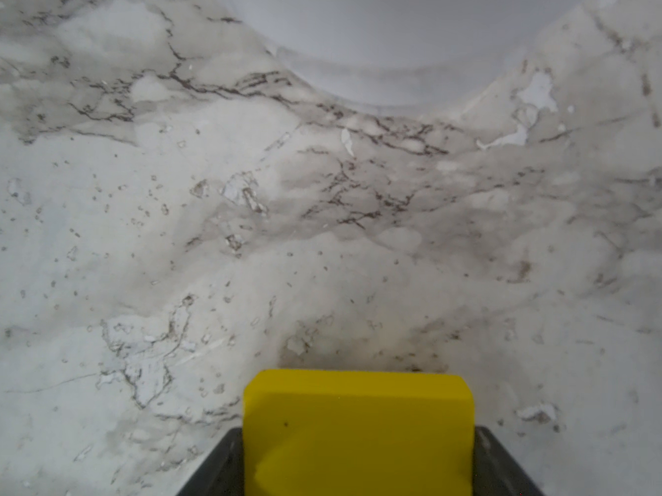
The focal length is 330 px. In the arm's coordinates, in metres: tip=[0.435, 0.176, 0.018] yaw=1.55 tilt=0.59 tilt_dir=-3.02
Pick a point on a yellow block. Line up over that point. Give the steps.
Yellow block: at (357, 439)
Going straight down, the gripper lands at: (351, 450)
Error right in the image ≈ 0.003 m
Error up in the image ≈ 0.007 m
Image right, in the arm's axes = (cos(yaw), sin(yaw)) = (cos(1.55), sin(1.55)) = (0.021, 1.000)
Image up, in the arm's axes = (-sin(yaw), cos(yaw)) = (-1.000, 0.021)
Move = error right × image right + error up × image up = 0.003 × (0.021, 1.000) + 0.007 × (-1.000, 0.021) = (-0.007, 0.003) m
Target = tip + move = (0.435, 0.176) + (-0.007, 0.003) = (0.428, 0.179) m
Length of the move = √((-0.007)² + 0.003²) = 0.008 m
Already lined up (within 0.02 m)? 0.008 < 0.02, so yes
